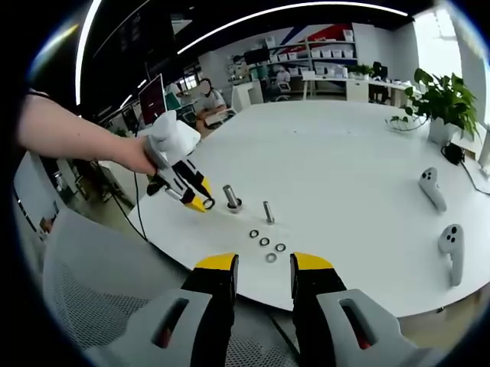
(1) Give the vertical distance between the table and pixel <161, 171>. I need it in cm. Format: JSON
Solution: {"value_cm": 17.2}
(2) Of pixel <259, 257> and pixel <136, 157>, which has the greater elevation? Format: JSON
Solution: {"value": "pixel <136, 157>"}
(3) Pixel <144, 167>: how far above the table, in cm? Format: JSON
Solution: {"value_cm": 19.1}
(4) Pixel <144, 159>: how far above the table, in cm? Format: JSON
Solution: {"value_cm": 20.2}
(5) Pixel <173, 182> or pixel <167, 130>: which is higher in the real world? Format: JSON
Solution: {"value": "pixel <167, 130>"}
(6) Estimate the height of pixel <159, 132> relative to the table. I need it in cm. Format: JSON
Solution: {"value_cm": 23.5}
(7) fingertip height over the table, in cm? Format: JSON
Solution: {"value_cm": 14.4}
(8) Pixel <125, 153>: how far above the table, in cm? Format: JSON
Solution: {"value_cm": 23.0}
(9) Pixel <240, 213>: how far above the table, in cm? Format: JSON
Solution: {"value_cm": 0.0}
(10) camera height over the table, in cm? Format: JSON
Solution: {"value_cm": 26.7}
